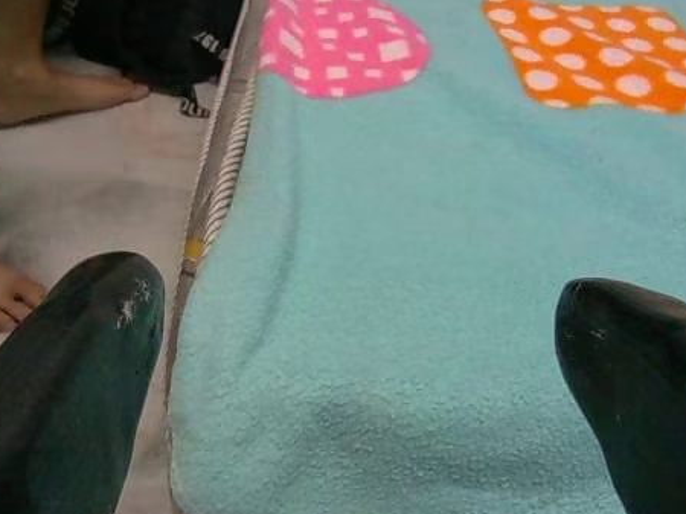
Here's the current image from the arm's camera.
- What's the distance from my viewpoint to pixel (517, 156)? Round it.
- ~32 cm.
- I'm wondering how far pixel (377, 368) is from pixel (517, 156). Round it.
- ~15 cm.
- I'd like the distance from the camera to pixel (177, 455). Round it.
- ~22 cm.
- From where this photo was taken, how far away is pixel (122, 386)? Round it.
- ~8 cm.
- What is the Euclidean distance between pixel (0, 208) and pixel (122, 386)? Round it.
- ~91 cm.
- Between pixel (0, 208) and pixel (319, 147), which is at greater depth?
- Pixel (0, 208).
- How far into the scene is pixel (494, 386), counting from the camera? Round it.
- ~22 cm.
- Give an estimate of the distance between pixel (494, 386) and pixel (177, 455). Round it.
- ~12 cm.
